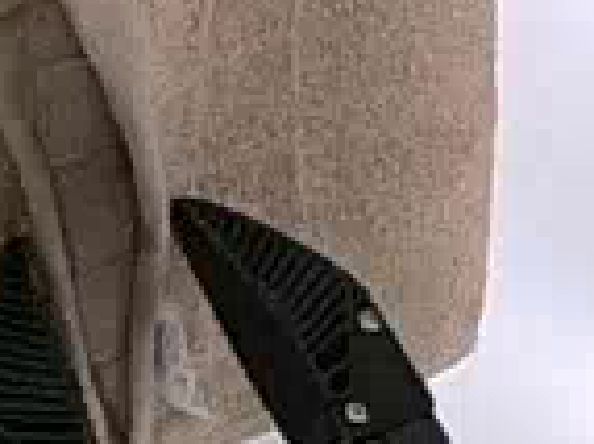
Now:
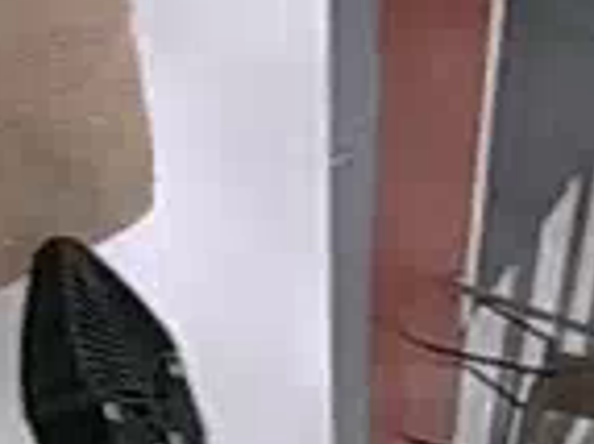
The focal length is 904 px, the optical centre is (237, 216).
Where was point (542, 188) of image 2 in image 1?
out of view
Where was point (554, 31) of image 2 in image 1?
out of view
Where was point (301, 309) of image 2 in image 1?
out of view
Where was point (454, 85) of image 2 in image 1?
out of view
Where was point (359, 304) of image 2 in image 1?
out of view
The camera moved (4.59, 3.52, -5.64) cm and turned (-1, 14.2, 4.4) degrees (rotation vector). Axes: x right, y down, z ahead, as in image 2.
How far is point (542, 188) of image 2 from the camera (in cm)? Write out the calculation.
Match in image 1: out of view, so can't triangulate
Depth ≈ 424.1 cm
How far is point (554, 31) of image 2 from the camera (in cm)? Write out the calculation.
Match in image 1: out of view, so can't triangulate
Depth ≈ 374.8 cm
